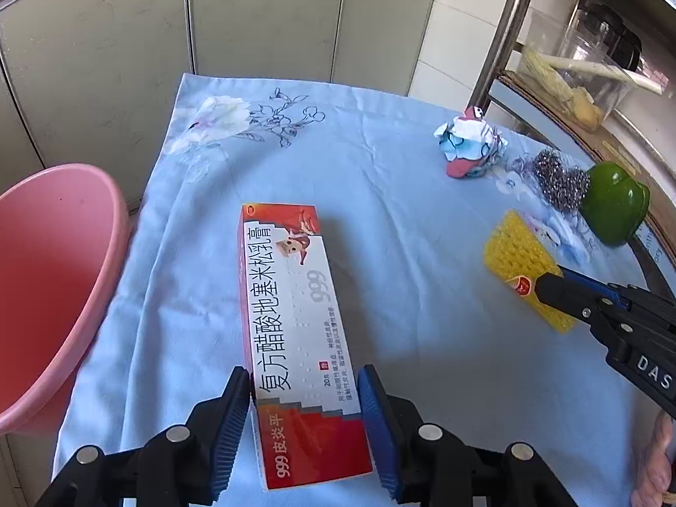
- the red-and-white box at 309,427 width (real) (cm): 4
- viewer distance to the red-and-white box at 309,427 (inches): 4
